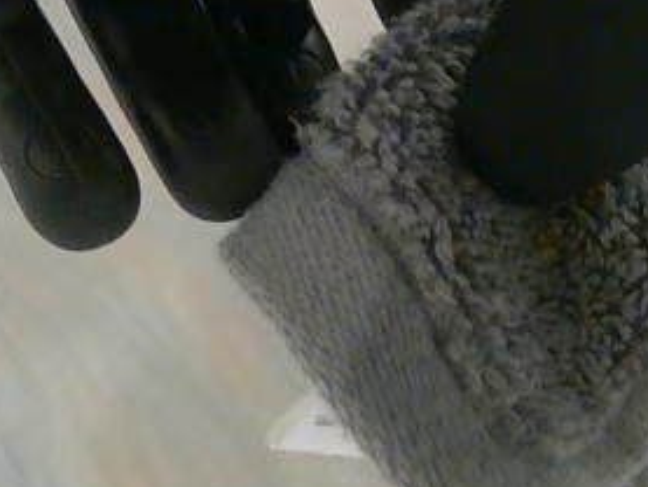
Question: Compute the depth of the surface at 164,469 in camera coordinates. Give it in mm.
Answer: 538 mm

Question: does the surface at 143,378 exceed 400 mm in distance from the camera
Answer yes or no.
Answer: yes

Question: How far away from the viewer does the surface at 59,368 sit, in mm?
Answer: 560 mm

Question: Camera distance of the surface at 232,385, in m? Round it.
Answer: 0.54 m

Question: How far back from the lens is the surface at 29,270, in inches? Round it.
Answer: 23 in

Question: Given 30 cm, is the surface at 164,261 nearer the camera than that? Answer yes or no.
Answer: no

